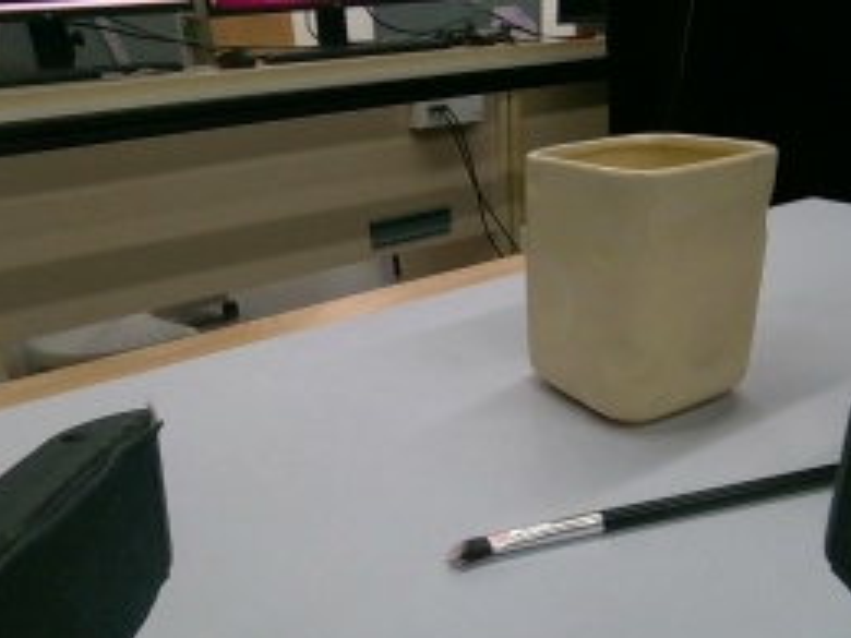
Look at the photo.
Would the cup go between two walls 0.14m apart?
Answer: Yes.
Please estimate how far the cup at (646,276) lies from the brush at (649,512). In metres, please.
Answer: 0.089
